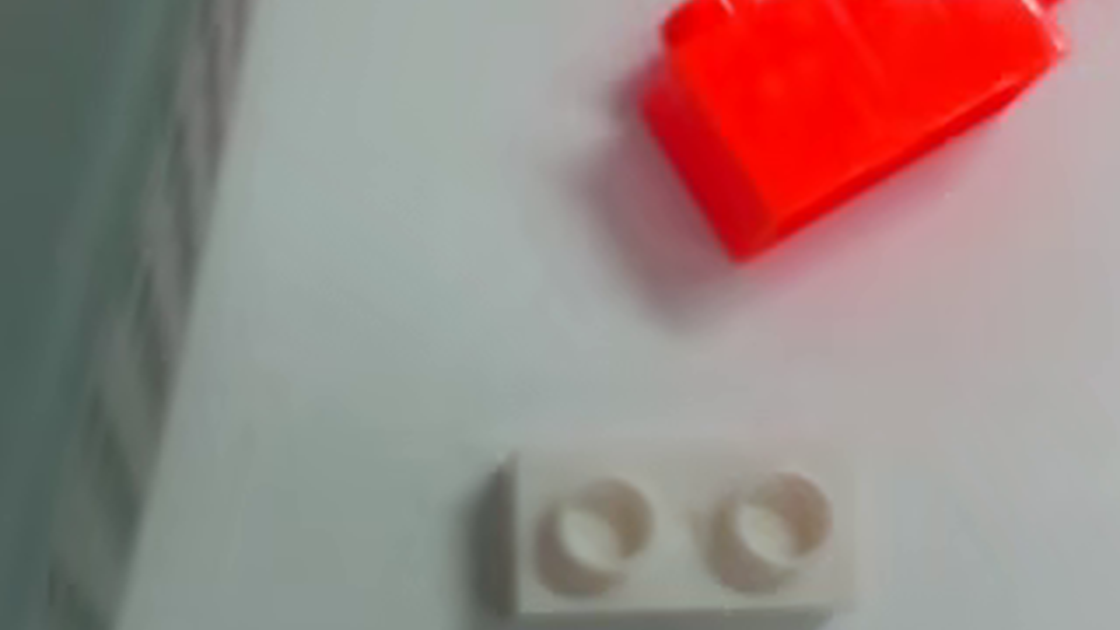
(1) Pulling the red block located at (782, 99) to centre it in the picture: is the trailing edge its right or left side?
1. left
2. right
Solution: 2
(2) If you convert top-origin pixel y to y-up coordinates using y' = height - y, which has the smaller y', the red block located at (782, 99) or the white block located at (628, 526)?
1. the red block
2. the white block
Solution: 2
